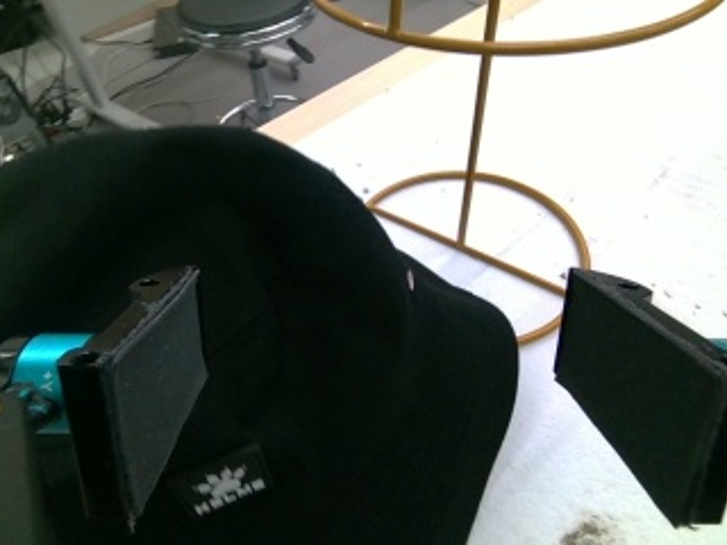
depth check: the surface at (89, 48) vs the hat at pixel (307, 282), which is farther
surface at (89, 48)
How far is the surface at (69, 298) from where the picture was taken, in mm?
139
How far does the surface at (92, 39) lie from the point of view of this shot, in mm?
2009
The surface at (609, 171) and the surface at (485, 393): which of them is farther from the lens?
surface at (609, 171)
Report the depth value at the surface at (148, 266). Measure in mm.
151
